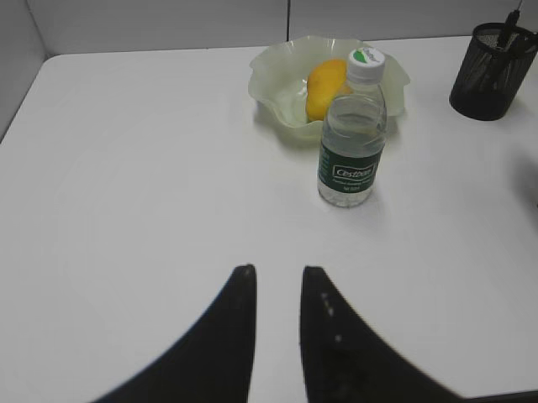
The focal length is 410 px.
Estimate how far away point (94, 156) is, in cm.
51.7
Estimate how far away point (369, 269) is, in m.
0.41
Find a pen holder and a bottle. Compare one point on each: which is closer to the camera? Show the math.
Pen holder: pixel (493, 67), depth ≈ 51.2 cm
Bottle: pixel (356, 117), depth ≈ 38.0 cm
Depths: 38.0 < 51.2
Closer: bottle
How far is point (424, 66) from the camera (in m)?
0.66
